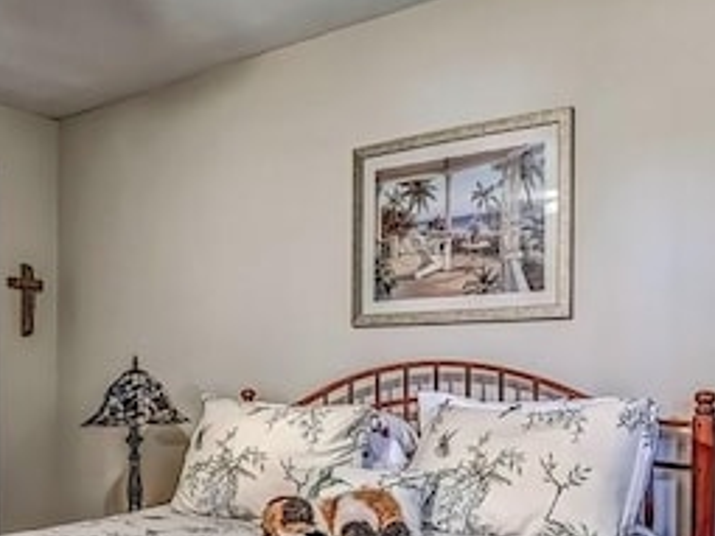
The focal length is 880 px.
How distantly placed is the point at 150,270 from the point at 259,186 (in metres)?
0.71

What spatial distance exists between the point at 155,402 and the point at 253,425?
83 cm

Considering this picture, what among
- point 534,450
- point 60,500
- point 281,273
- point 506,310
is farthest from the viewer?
point 60,500

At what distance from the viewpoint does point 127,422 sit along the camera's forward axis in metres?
3.42

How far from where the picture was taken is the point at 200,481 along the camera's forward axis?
278 cm

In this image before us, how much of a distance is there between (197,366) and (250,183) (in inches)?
31.4

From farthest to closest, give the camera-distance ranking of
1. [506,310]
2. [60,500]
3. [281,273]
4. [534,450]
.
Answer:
[60,500], [281,273], [506,310], [534,450]

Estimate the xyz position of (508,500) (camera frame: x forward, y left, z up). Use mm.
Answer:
(2303, -394, -616)

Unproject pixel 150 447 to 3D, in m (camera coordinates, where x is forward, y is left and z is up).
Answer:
(3.89, 0.95, -0.82)

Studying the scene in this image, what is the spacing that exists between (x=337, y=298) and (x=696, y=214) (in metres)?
1.27

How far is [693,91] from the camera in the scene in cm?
273

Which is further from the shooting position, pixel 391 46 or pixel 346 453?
pixel 391 46

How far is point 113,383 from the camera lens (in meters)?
3.94

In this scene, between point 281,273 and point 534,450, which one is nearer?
point 534,450

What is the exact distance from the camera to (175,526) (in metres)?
2.52

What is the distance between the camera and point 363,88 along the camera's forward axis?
338 cm

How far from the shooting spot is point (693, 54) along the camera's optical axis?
9.02 ft

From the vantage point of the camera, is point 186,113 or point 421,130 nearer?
point 421,130

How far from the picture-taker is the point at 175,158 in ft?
12.8

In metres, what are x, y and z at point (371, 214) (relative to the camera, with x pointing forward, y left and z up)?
(3.28, -0.04, 0.18)

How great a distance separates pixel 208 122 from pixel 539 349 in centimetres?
176

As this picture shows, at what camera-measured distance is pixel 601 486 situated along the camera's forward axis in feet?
7.34

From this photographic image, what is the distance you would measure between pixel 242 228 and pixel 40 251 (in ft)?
4.10
